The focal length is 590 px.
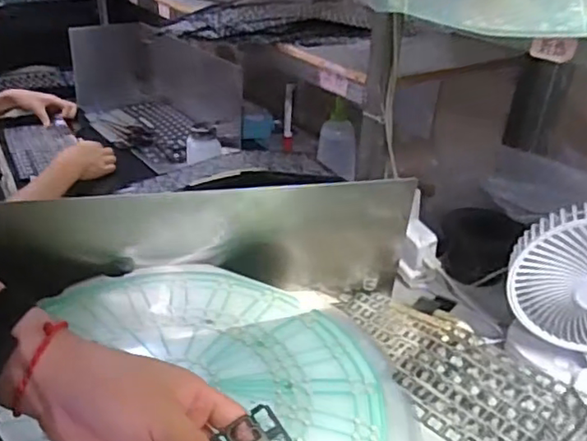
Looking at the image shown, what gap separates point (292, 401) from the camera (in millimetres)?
477

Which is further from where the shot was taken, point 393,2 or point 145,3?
point 145,3

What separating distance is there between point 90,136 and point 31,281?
67.4 cm

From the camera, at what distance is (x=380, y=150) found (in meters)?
0.725

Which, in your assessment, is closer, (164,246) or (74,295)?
(74,295)

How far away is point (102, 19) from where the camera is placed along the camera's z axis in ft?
4.978

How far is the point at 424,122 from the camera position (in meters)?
0.974

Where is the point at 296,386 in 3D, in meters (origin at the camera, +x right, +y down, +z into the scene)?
(0.002, 0.141, 0.494)

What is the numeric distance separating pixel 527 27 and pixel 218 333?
1.125 feet

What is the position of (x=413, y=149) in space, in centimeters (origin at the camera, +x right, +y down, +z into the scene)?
(18.8, -11.2, 99.3)

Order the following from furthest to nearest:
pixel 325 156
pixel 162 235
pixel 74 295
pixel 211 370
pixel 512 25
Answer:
pixel 325 156
pixel 162 235
pixel 74 295
pixel 211 370
pixel 512 25

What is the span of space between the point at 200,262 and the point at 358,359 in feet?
0.691

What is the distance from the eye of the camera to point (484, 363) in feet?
2.063

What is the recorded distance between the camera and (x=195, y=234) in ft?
2.075

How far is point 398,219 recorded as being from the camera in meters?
0.672

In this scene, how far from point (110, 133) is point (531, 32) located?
0.926 m

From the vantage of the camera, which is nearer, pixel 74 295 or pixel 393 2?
pixel 74 295

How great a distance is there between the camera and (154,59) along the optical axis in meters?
1.324

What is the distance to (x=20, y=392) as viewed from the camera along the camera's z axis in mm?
320

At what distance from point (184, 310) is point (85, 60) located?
0.948 meters

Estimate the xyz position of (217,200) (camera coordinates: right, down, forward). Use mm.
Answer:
(-82, -21, 622)

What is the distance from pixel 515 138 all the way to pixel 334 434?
554mm

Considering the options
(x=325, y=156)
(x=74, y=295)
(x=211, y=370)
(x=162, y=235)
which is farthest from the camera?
(x=325, y=156)
